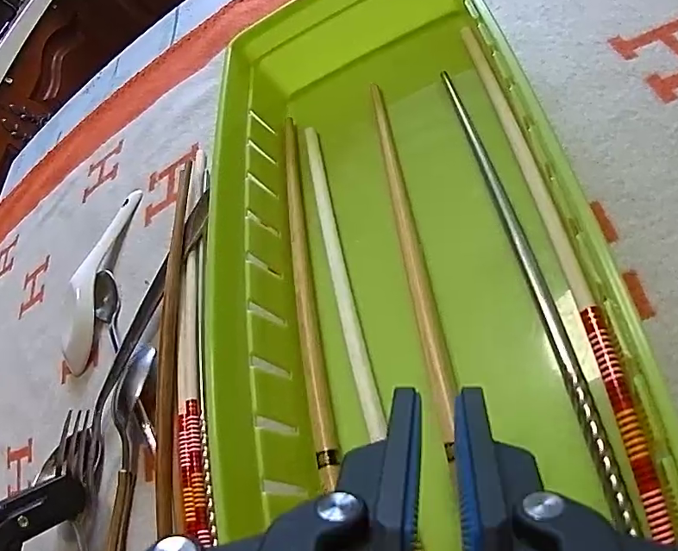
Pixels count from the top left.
How much extra depth does the spot at (109, 118) have over the spot at (266, 48)?
Answer:
17.7 cm.
How far into the scene is the spot at (163, 94), counting from the camera?
Answer:
38.1 cm.
Tell me the distance from the camera to the spot at (609, 201).
Answer:
15.6 cm.
What distance separates the spot at (156, 297) from the camera?
Answer:
26.4 cm.
The spot at (284, 272) is how far from the camera?
Answer:
20.8 cm.
